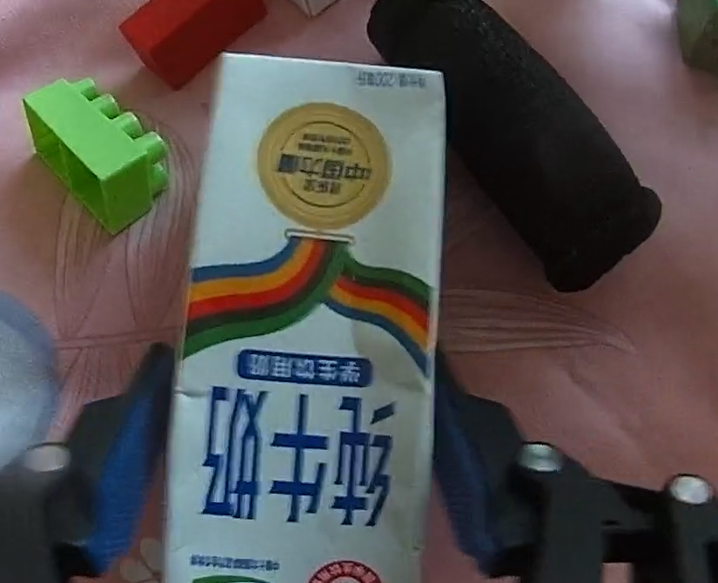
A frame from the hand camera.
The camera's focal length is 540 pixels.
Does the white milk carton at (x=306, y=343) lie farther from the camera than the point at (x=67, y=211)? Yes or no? no
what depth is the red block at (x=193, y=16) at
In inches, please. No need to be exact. around 5 in
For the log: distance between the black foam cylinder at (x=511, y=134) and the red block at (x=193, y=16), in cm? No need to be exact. around 9 cm
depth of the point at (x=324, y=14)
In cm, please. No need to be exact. around 14 cm
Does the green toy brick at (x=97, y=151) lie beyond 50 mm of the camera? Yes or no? yes
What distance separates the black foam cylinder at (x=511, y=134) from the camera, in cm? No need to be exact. around 11 cm
